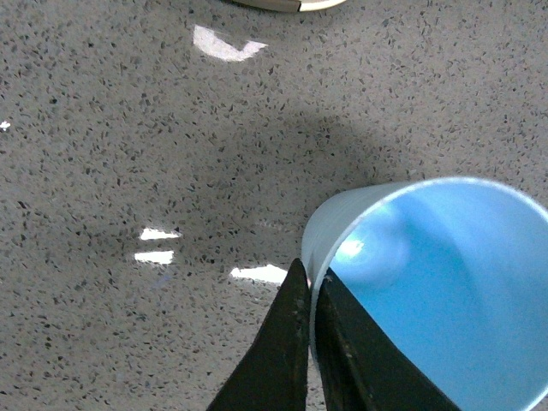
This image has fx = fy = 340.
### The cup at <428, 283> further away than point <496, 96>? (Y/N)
N

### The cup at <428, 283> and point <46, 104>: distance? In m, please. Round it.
I'd say 0.18m.

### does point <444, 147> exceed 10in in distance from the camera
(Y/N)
N

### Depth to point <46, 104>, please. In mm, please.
Roughly 142mm.

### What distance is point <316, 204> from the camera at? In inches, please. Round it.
Maybe 7in.

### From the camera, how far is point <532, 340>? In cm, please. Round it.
About 10cm from the camera.

